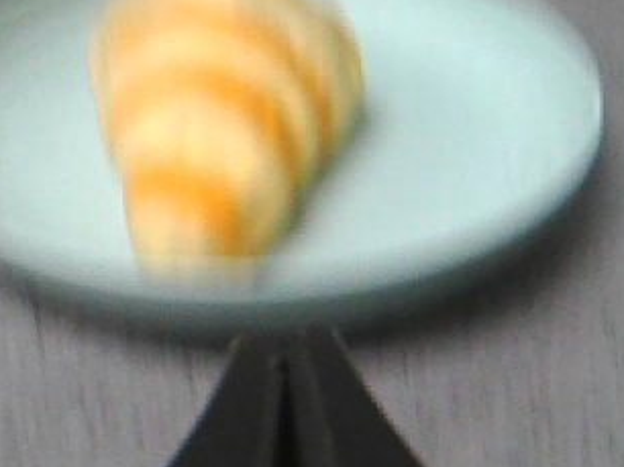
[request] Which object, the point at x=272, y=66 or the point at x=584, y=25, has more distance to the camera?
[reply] The point at x=584, y=25.
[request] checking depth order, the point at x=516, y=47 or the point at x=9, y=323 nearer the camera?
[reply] The point at x=9, y=323.
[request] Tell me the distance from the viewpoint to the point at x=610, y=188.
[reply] 0.298 m.
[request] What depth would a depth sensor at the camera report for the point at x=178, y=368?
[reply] 0.234 m.
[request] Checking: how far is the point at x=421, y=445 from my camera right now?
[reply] 0.215 m.
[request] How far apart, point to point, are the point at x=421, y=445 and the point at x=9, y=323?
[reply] 0.103 m.
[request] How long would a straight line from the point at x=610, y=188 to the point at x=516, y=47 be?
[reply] 0.063 m.
